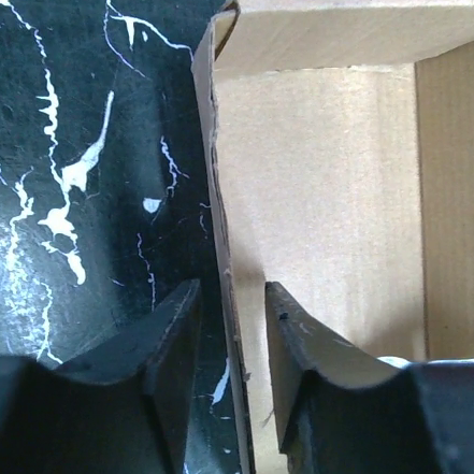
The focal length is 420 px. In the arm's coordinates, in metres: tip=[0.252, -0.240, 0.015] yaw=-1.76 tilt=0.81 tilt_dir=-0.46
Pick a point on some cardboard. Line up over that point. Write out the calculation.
Cardboard: at (390, 126)
Going straight down, the gripper lands at: (228, 290)
Error right in the image ≈ 0.065 m
Error up in the image ≈ 0.061 m
Image right, in the arm's axes = (cos(yaw), sin(yaw)) = (cos(-1.76), sin(-1.76)) = (-0.188, -0.982)
Image up, in the arm's axes = (-sin(yaw), cos(yaw)) = (0.982, -0.188)
Move = error right × image right + error up × image up = 0.065 × (-0.188, -0.982) + 0.061 × (0.982, -0.188) = (0.048, -0.075) m
New position = tip + move = (0.252, -0.240) + (0.048, -0.075) = (0.300, -0.315) m
Length of the move = √(0.048² + (-0.075)²) = 0.089 m
Lined up already (within 0.02 m)? 0.089 ≥ 0.02, so no
